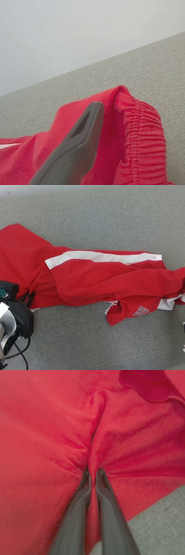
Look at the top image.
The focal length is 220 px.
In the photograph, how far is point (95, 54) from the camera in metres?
0.582

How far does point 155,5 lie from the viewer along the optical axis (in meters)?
0.516

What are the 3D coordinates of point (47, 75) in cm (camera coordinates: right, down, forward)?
(-11.1, -4.4, 61.5)

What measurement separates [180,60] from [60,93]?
19.8 centimetres

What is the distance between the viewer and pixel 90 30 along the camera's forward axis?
553 millimetres

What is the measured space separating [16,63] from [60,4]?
7.27 inches

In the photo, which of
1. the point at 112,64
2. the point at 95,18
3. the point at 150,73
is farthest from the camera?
the point at 95,18

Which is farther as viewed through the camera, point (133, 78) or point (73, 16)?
point (73, 16)

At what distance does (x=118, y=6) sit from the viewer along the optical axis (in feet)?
1.715

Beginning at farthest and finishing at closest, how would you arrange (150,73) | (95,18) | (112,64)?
(95,18), (112,64), (150,73)

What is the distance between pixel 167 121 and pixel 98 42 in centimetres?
38.3

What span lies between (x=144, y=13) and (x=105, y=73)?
24.3 cm

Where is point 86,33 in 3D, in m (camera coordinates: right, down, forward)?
(-0.014, -0.146, 0.557)

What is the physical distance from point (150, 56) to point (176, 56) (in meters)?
0.052

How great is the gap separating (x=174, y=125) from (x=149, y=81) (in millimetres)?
99

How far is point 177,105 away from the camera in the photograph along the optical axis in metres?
0.236

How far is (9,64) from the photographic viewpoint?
0.600 metres

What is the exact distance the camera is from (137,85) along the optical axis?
0.997 ft

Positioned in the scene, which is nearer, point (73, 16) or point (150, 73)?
point (150, 73)

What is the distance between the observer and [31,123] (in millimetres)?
330

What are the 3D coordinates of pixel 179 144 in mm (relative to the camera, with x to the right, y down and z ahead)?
(80, 50, 194)

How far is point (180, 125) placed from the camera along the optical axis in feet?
0.692
